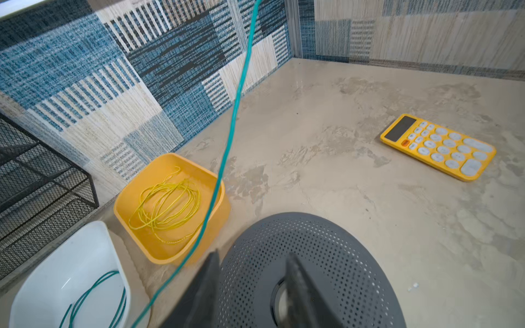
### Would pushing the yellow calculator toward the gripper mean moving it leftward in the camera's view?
yes

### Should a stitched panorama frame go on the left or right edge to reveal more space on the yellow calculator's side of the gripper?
right

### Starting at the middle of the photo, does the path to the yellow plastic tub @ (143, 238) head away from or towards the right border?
away from

